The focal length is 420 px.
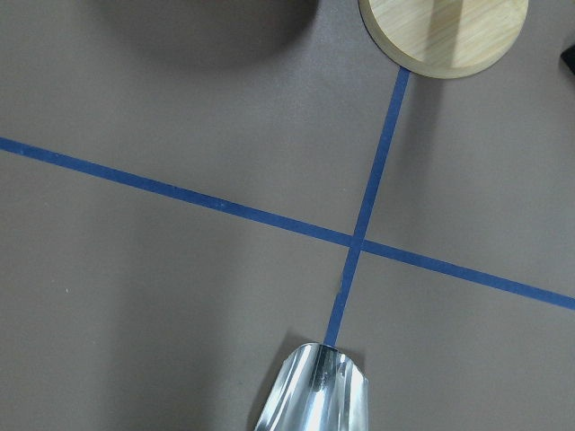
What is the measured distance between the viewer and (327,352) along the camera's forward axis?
13.45 inches

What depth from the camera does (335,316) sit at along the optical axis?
0.352 m

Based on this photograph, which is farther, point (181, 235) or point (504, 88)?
point (504, 88)

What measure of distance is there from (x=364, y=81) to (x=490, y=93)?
11.3 centimetres

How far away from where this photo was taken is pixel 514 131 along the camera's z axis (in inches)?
14.47

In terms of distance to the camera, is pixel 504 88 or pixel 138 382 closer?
pixel 138 382

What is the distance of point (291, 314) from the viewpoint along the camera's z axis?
0.349 metres

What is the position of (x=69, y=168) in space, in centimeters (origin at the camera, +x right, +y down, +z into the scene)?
(-18.1, -3.8, 34.3)

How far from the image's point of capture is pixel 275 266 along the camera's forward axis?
13.78 inches

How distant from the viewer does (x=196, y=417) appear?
1.119ft

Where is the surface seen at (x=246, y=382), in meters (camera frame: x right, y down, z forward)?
(-0.035, 0.140, 0.345)

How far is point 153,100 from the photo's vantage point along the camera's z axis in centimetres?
34.9

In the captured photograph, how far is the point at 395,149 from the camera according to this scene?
0.360m

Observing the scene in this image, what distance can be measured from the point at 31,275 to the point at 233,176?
0.597 feet

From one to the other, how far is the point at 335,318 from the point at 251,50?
24.0 centimetres

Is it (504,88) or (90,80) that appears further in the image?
(504,88)

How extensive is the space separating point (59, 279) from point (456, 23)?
1.299 feet

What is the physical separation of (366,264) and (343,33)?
0.661ft

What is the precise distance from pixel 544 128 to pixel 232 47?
11.18 inches

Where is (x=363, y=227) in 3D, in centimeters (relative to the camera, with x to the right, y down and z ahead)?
(6.4, 1.2, 35.6)

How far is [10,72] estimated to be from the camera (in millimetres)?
343
